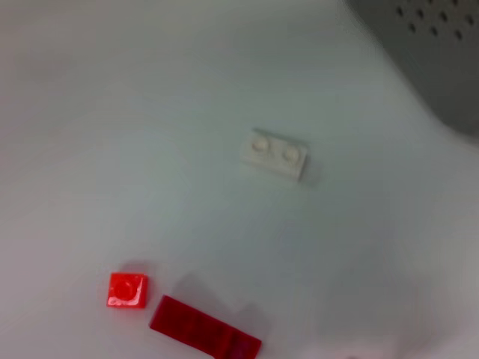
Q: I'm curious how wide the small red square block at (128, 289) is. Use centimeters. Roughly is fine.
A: 2 centimeters
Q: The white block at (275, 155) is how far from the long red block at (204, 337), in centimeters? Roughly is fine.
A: 10 centimeters
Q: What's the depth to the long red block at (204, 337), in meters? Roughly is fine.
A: 0.21 meters
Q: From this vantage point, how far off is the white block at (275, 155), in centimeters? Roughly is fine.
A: 24 centimeters
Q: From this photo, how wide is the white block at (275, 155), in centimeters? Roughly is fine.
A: 2 centimeters
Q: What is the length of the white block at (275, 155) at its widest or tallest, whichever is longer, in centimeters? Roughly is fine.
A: 3 centimeters
